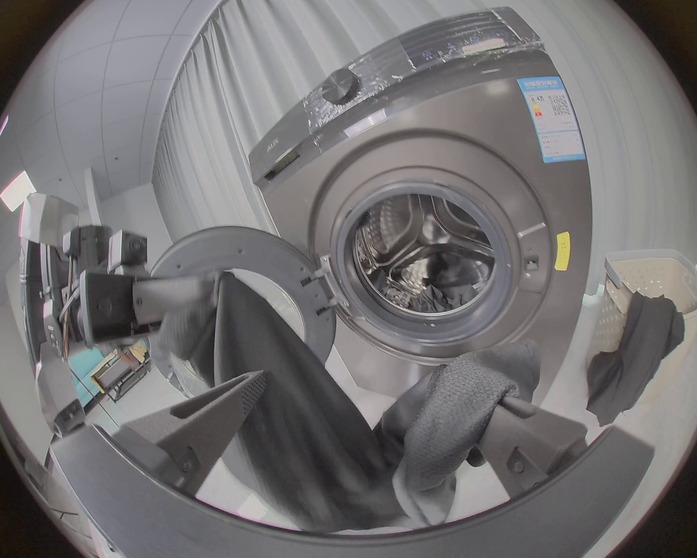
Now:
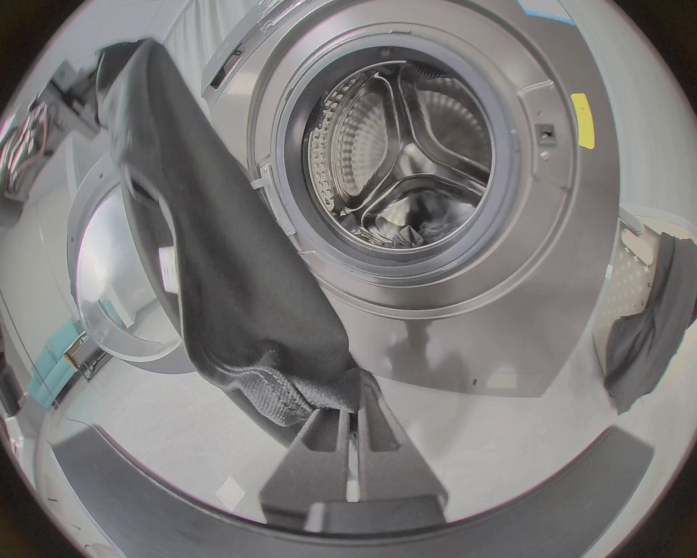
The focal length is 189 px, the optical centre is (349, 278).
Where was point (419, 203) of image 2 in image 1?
[438, 256]
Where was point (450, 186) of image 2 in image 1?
[463, 250]
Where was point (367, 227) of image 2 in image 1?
[395, 278]
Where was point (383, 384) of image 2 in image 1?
hidden
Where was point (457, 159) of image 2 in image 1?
[469, 228]
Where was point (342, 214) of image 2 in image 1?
[373, 268]
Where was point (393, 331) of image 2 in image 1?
[421, 371]
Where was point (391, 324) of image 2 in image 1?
[420, 367]
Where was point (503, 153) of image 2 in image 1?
[498, 277]
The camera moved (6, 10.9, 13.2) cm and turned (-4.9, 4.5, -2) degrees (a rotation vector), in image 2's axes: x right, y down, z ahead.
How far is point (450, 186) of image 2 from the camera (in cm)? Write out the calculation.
Match in image 1: (463, 250)
Lens distortion: too large to triangulate
Depth ≈ 41.3 cm
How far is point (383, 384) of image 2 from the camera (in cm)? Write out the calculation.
Match in image 1: hidden, so can't triangulate
Depth ≈ 45.3 cm
